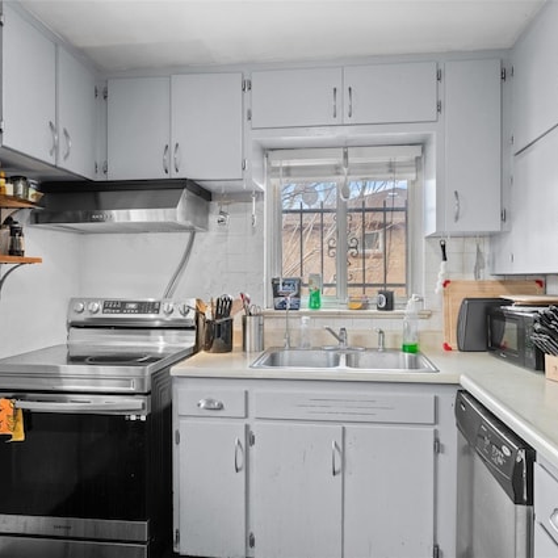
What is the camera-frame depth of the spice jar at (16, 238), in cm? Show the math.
Edge pixels: (17, 221), (16, 256)
True size across the view ~ 15.8 cm
Size in pixels = sqrt((17 - 16)**2 + (256 - 221)**2) = 35 px
Focal length ~ 470 px
Distance from the camera = focal length * true size / size in pixels = 470 * 15.8 / 35 = 212.2 cm
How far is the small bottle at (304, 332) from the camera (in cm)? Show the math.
Edge pixels: (304, 316), (305, 348)
True size across the view ~ 17.9 cm
Size in pixels = sqrt((305 - 304)**2 + (348 - 316)**2) = 32 px
Distance from the camera = focal length * true size / size in pixels = 470 * 17.9 / 32 = 262.9 cm
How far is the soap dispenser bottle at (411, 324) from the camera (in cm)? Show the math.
Edge pixels: (412, 295), (412, 354)
True size across the view ~ 31.4 cm
Size in pixels = 354 - 295 = 59 px
Distance from the camera = focal length * true size / size in pixels = 470 * 31.4 / 59 = 250.1 cm
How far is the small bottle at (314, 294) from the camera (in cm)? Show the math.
Edge pixels: (314, 273), (314, 310)
True size across the view ~ 21.6 cm
Size in pixels = 310 - 273 = 37 px
Distance from the camera = focal length * true size / size in pixels = 470 * 21.6 / 37 = 274.4 cm
